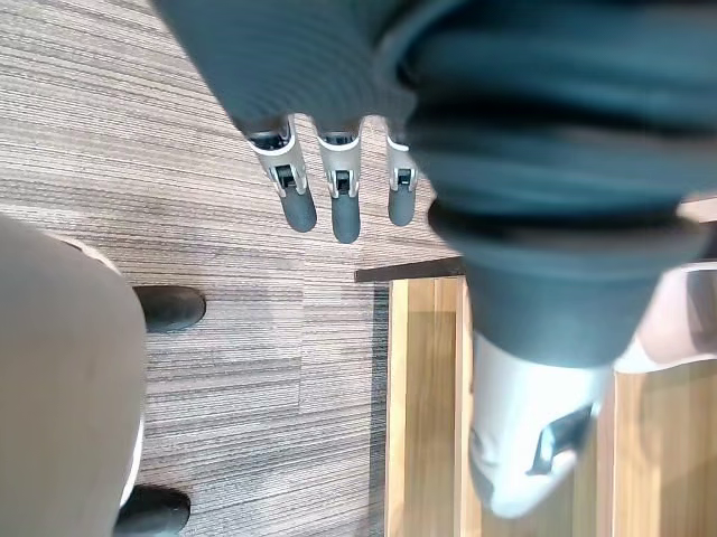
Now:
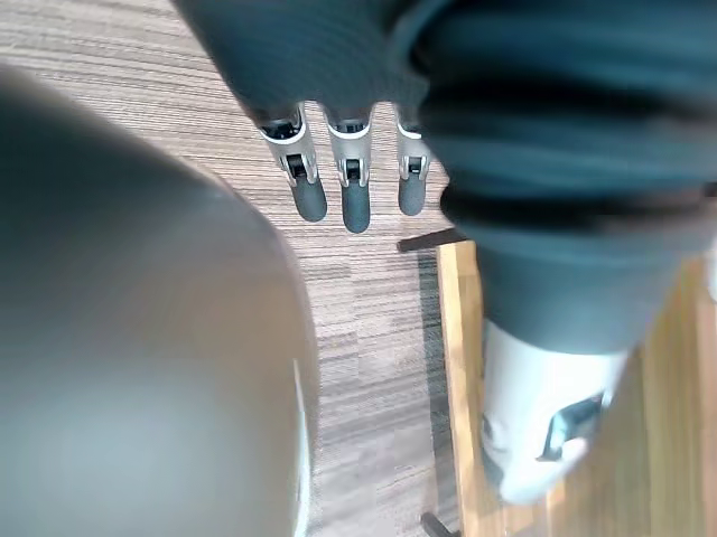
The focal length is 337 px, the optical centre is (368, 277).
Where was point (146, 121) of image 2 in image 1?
[110, 128]
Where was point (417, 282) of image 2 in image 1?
[371, 313]
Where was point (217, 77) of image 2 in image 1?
[191, 95]
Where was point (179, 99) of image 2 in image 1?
[148, 110]
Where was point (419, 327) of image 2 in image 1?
[368, 358]
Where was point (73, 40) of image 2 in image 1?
[49, 44]
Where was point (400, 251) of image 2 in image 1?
[356, 280]
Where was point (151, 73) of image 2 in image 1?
[124, 83]
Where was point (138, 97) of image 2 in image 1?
[106, 105]
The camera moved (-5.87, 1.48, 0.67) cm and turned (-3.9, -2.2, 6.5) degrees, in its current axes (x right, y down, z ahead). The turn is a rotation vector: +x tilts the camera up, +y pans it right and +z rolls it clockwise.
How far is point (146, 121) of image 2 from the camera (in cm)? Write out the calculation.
Same point in image 1: (110, 128)
Lens distortion: small
With the camera's turn undone = (110, 128) rotated by (3.9, 2.2, -6.5) degrees = (106, 135)
Shift in x = 106 - 146 = -40 px
Pixels from centre = 106 - 368 = -262 px
Depth = (focal length · move right - pixels from centre · move ahead) / shift = (337 · (-5.87) - (-262) · 0.67) / (-40) = (-1978.19 - (-175.54)) / (-40) = -1802.65 / (-40) = 45.1 cm
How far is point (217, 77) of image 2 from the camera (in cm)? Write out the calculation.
Same point in image 1: (191, 95)
Lens distortion: small
With the camera's turn undone = (191, 95) rotated by (3.9, 2.2, -6.5) degrees = (180, 90)
Shift in x = 180 - 217 = -37 px
Pixels from centre = 180 - 368 = -188 px
Depth = (focal length · move right - pixels from centre · move ahead) / shift = (337 · (-5.87) - (-188) · 0.67) / (-37) = (-1978.19 - (-125.96)) / (-37) = -1852.23 / (-37) = 50.1 cm
